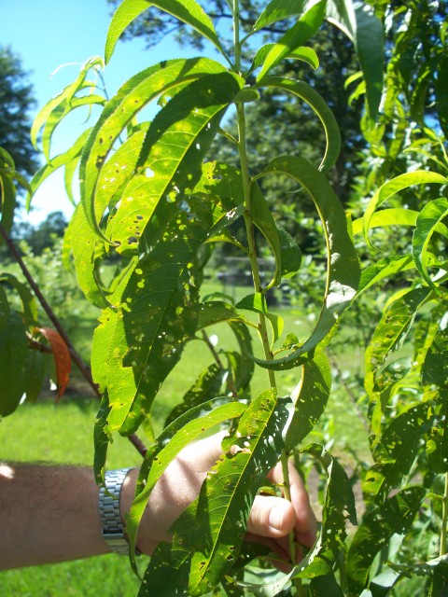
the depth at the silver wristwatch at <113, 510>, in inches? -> About 29.9 inches.
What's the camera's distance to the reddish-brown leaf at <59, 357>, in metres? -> Looks like 0.818 metres.
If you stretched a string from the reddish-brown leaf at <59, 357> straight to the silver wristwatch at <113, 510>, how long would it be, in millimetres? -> Around 150 millimetres, point to point.
